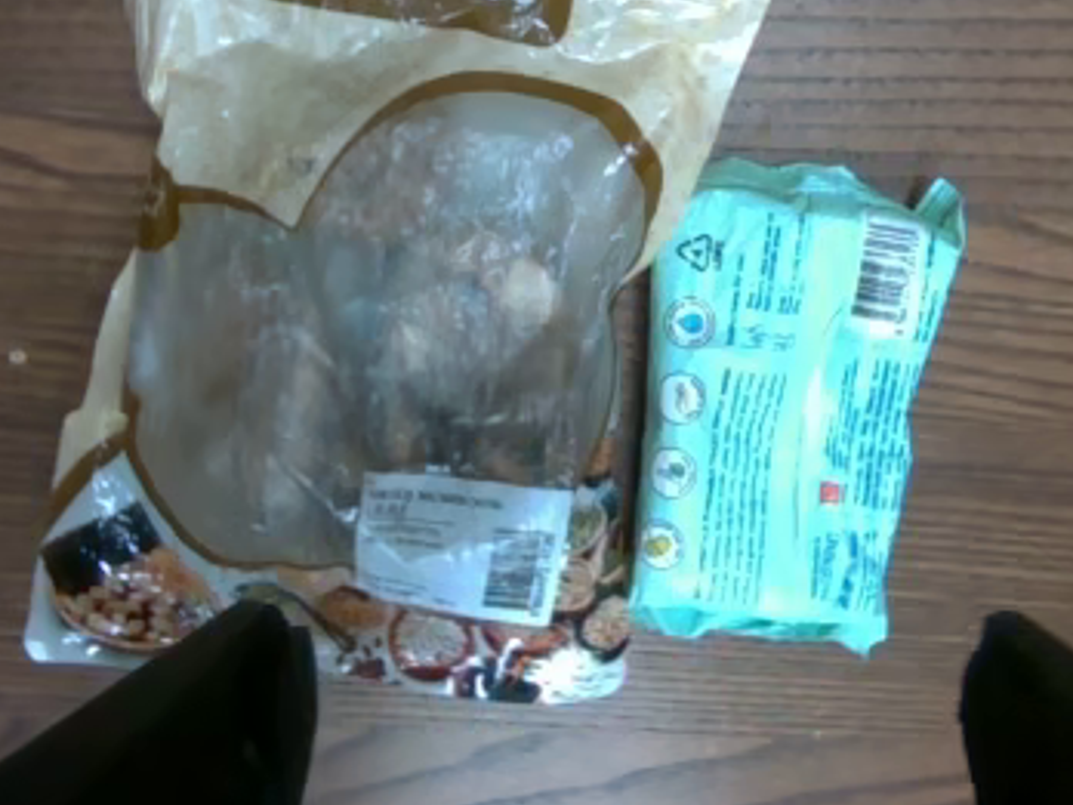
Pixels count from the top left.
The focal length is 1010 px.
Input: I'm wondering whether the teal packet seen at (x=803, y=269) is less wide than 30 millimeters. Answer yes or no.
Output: No.
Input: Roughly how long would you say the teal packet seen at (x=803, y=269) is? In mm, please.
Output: That's around 122 millimeters.
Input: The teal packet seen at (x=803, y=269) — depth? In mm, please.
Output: Its depth is about 248 millimeters.
